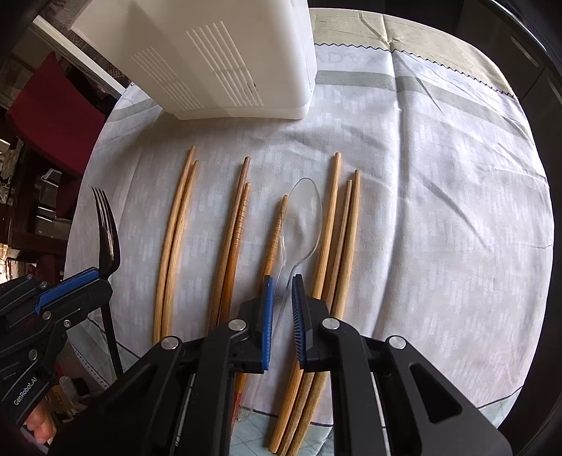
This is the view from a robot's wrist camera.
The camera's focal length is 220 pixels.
> depth from camera for the point at (350, 347)
6.5 cm.
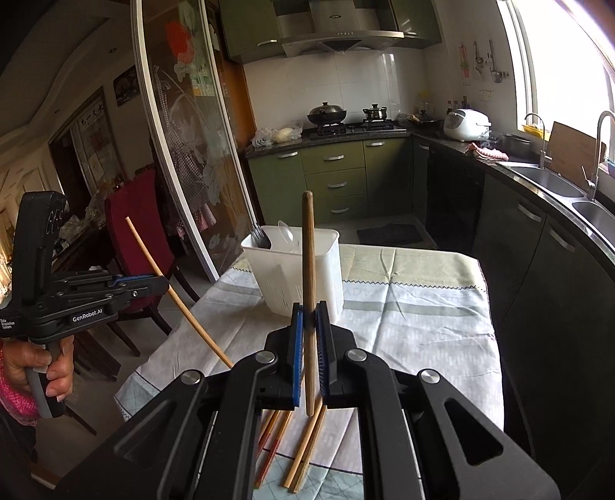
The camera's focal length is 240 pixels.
> depth from camera for the point at (266, 165)
168.3 cm.
